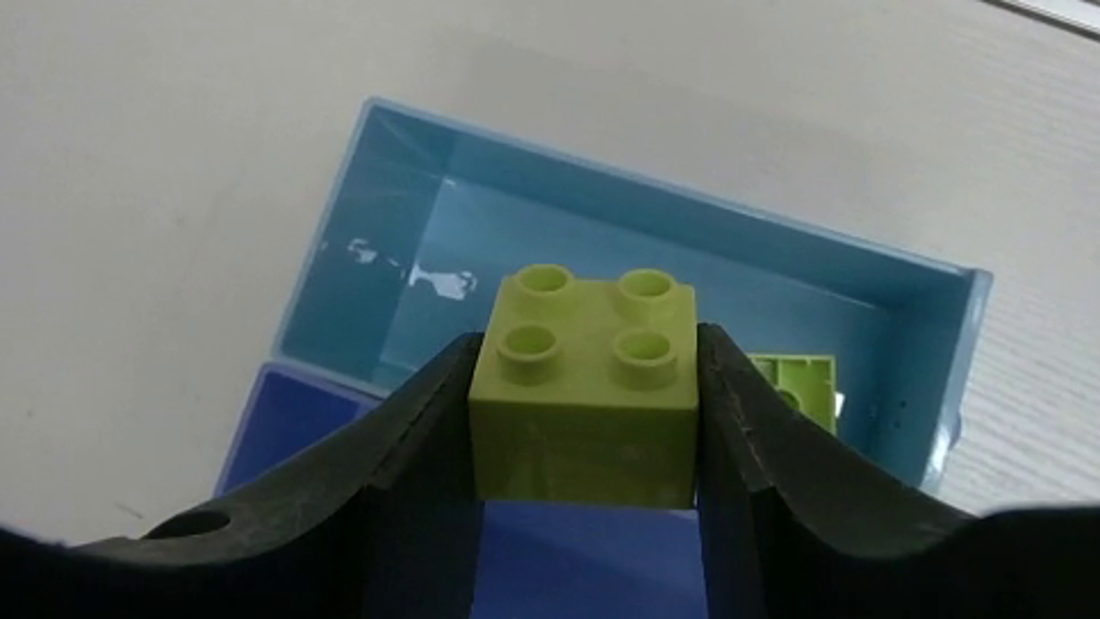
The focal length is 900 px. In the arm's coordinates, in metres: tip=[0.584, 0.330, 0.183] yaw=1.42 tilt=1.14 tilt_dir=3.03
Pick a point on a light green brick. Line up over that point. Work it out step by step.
Light green brick: pixel (581, 397)
Where the gripper would land: (592, 350)
Gap right in the image: about 0.002 m
Gap up in the image: about -0.010 m
Image right, in the arm's axes = (cos(yaw), sin(yaw)) = (cos(1.42), sin(1.42)) = (0.150, 0.989)
Image up, in the arm's axes = (-sin(yaw), cos(yaw)) = (-0.989, 0.150)
Move = gap right * image right + gap up * image up = 0.002 * (0.150, 0.989) + (-0.010) * (-0.989, 0.150) = (0.010, 0.000) m
Goal = tip + move = (0.584, 0.330) + (0.010, 0.000) = (0.594, 0.330) m
Length of the move = sqrt(0.010^2 + 0.000^2) = 0.010 m
Lined up before moving (within 0.02 m)? 0.010 < 0.02, so yes
